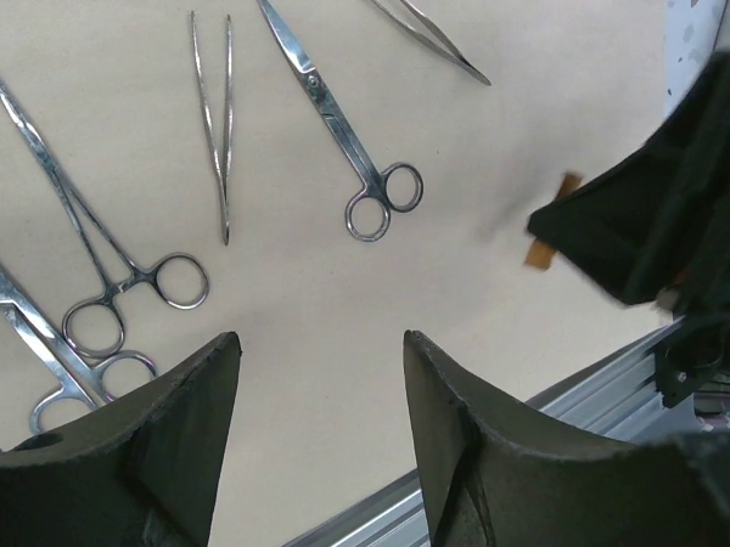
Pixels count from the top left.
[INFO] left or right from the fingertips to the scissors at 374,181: right
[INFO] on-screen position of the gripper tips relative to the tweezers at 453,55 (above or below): below
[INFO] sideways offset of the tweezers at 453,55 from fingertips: 68 millimeters to the right
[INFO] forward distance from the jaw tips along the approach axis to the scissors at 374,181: 124 millimeters
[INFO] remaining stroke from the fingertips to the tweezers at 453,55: 181 millimeters
